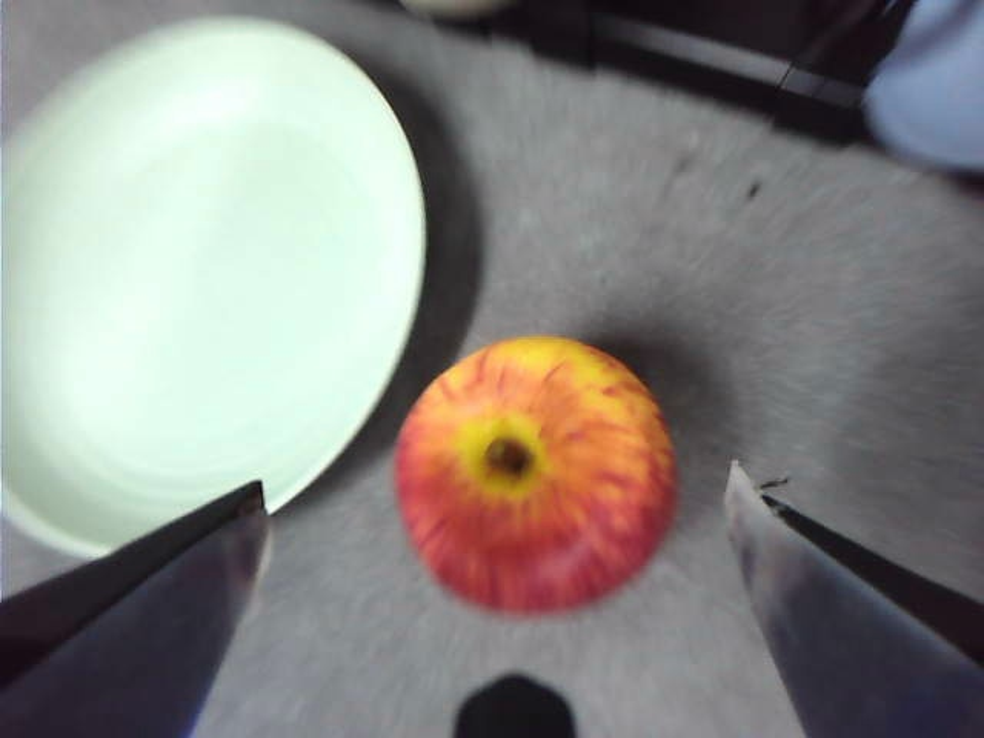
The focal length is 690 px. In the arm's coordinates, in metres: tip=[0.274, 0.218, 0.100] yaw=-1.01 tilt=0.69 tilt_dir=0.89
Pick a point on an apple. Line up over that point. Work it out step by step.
Apple: pixel (535, 469)
Spot straight below the gripper: (534, 511)
Offset right in the picture ≈ 0.001 m
Offset up in the picture ≈ 0.010 m
Picture right, in the arm's axes = (cos(yaw), sin(yaw)) = (cos(-1.01), sin(-1.01)) = (0.532, -0.847)
Picture up, in the arm's axes = (-sin(yaw), cos(yaw)) = (0.847, 0.532)
Move = offset right · picture right + offset up · picture up = 0.001 · (0.532, -0.847) + 0.010 · (0.847, 0.532) = (0.009, 0.004) m
New position = tip + move = (0.274, 0.218) + (0.009, 0.004) = (0.283, 0.222) m
Length of the move = √(0.009² + 0.004²) = 0.010 m
Lined up before moving (within 0.02 m)? 0.010 < 0.02, so yes
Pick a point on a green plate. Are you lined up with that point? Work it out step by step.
Green plate: pixel (185, 262)
Spot straight below the gripper: (534, 511)
Offset right in the picture ≈ -0.149 m
Offset up in the picture ≈ 0.101 m
Picture right, in the arm's axes = (cos(yaw), sin(yaw)) = (cos(-1.01), sin(-1.01)) = (0.532, -0.847)
Picture up, in the arm's axes = (-sin(yaw), cos(yaw)) = (0.847, 0.532)
Move = offset right · picture right + offset up · picture up = -0.149 · (0.532, -0.847) + 0.101 · (0.847, 0.532) = (0.006, 0.180) m
New position = tip + move = (0.274, 0.218) + (0.006, 0.180) = (0.280, 0.398) m
Length of the move = √(0.006² + 0.180²) = 0.180 m
Lined up (within 0.02 m)? 0.180 ≥ 0.02, so no
